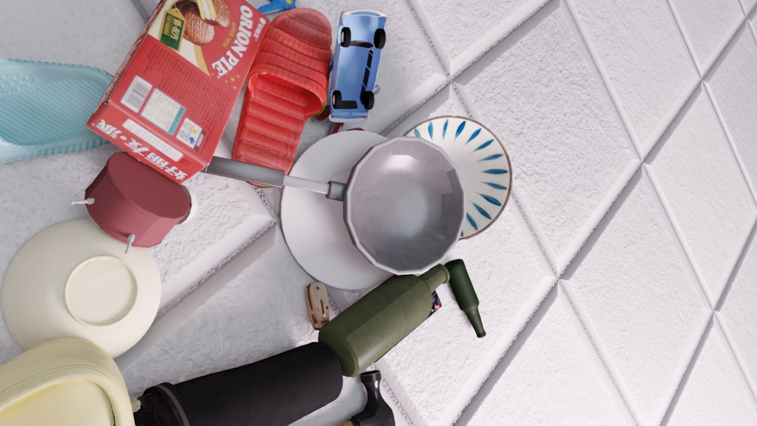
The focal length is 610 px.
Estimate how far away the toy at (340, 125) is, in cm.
82.9
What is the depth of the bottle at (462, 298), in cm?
90.6
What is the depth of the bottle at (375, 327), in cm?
77.4
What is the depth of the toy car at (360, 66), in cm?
75.8
